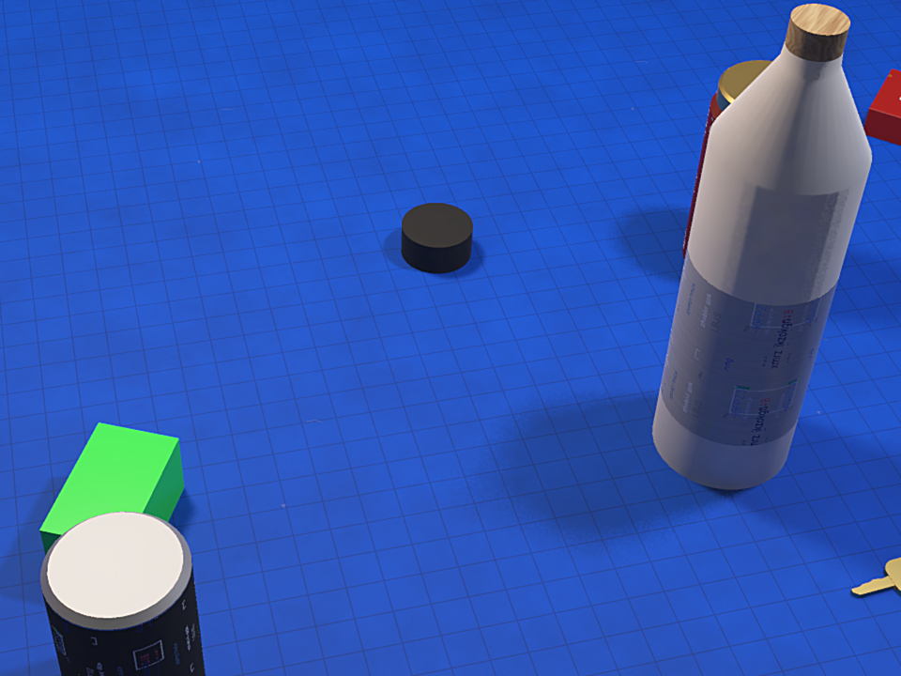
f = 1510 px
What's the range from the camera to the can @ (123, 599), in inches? The can @ (123, 599) lies at roughly 28.8 inches from the camera.
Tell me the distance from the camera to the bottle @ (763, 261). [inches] The bottle @ (763, 261) has a depth from the camera of 32.4 inches.
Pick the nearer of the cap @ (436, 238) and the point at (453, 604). Of the cap @ (436, 238) and the point at (453, 604), the one in front from the camera's view is the point at (453, 604).
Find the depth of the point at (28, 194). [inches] The point at (28, 194) lies at roughly 44.7 inches from the camera.
